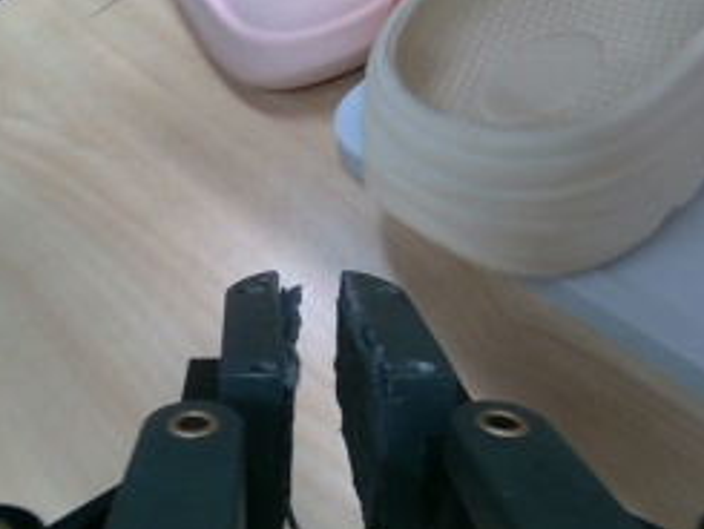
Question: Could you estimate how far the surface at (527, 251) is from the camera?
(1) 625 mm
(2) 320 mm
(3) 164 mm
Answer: 3

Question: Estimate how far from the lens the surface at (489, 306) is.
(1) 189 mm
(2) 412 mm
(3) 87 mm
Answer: 1

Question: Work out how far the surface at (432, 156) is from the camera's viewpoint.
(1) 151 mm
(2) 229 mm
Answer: 1

